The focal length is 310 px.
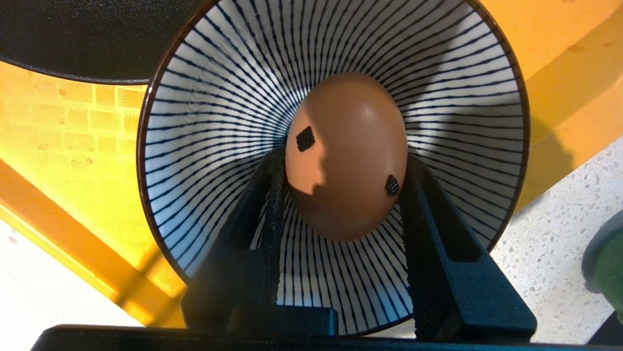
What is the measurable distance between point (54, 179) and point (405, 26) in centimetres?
16.0

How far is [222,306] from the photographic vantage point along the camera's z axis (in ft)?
0.217

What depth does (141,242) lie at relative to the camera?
6.09 inches

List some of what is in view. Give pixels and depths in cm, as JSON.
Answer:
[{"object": "striped bowl", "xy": [205, 146], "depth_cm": 10.6}, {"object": "egg", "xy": [346, 156], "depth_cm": 8.8}]

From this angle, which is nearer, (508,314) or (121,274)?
(508,314)

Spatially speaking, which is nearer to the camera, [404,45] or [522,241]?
[404,45]

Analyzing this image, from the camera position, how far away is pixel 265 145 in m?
0.132

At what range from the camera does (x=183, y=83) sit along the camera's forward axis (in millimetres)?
88

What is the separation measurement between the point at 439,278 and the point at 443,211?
2.4 cm

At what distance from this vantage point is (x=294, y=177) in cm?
9.9

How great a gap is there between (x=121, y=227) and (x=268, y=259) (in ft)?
0.361

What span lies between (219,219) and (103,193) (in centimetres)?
7.2

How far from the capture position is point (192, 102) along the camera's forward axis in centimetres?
9.5

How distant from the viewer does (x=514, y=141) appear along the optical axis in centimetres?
10.2

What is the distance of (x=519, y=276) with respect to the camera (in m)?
0.192

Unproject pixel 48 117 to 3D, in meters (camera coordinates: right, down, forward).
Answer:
(-0.113, -0.025, 0.132)

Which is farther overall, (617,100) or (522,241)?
(522,241)

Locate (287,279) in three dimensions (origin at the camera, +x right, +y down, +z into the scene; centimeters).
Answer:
(-0.9, 4.1, 12.2)
